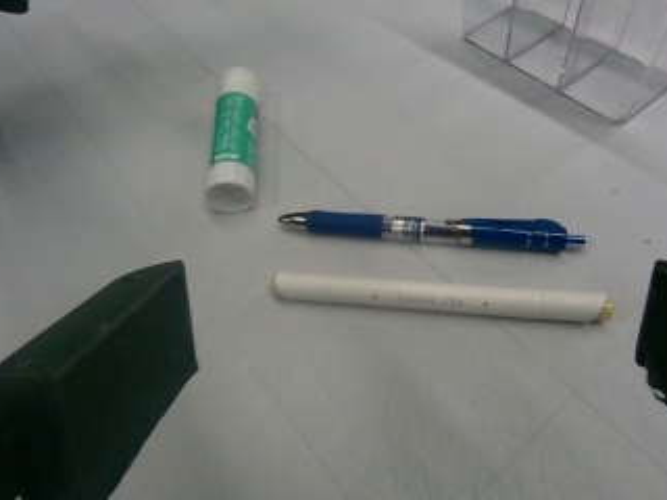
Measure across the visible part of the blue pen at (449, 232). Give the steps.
Physical size ≈ 14.7 cm
Edges: (284, 226), (586, 238)
Size in pixels = sqrt((586 - 284)^2 + (238 - 226)^2) = 302 px
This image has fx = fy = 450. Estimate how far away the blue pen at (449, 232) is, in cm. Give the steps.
Depth = focal length * physical size / size in pixels = 450 * 14.7 / 302 = 21.9 cm
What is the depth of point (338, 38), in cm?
32.7
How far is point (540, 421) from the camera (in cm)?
17.2
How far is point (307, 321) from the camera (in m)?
0.206
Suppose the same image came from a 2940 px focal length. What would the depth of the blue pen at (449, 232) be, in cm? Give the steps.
Depth = focal length * physical size / size in pixels = 2940 * 14.7 / 302 = 143.1 cm
